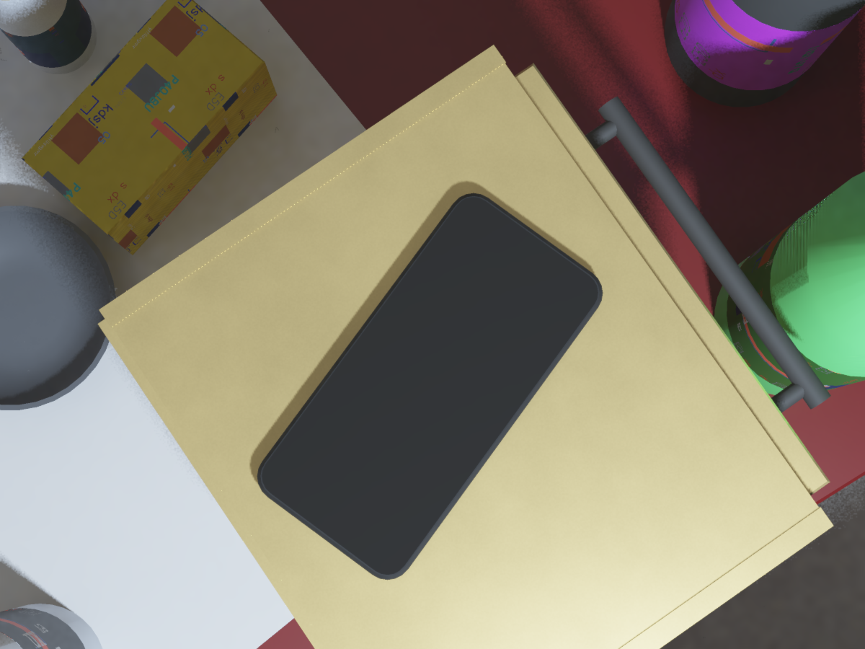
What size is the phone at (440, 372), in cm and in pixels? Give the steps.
True size ≈ 14.5 cm
Endpoints: (320, 535), (541, 236)
Apparent size = √((541 − 320)² + (535 − 236)²) = 372 px
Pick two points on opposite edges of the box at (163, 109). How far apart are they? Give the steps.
True size ≈ 12.5 cm
Endpoints: (76, 207), (232, 34)
Apparent size = √((232 − 76)² + (207 − 34)²) = 233 px
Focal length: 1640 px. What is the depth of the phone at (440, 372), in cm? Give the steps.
Distance from the camera = focal length × true size / apparent size = 1640 × 14.5 / 372 = 63.9 cm
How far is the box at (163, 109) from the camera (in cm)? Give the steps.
Distance from the camera = focal length × true size / apparent size = 1640 × 12.5 / 233 = 88.0 cm
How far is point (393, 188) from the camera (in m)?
0.656
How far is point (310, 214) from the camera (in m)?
0.654
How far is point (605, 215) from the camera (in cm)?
65.5
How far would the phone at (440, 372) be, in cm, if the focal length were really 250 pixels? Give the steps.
Distance from the camera = focal length × true size / apparent size = 250 × 14.5 / 372 = 9.7 cm
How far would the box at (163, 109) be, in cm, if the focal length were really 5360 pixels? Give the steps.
Distance from the camera = focal length × true size / apparent size = 5360 × 12.5 / 233 = 287.6 cm
